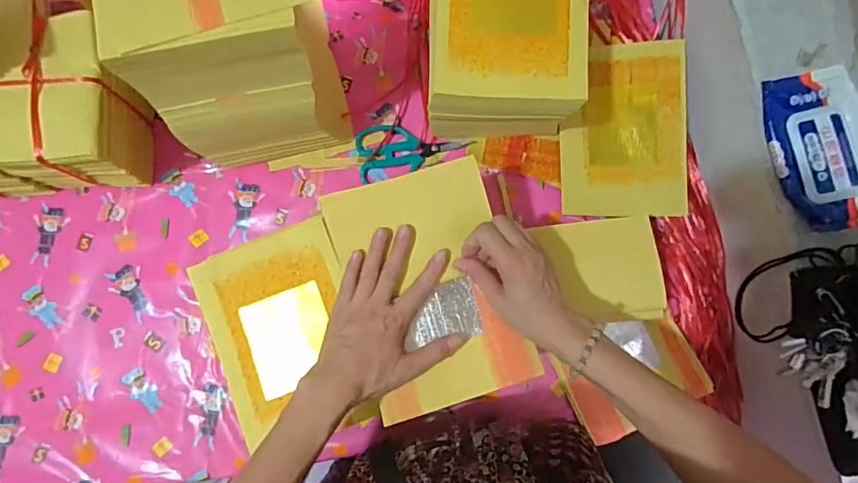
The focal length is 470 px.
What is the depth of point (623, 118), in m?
0.61
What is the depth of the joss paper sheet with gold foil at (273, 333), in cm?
53.1
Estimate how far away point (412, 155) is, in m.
0.63
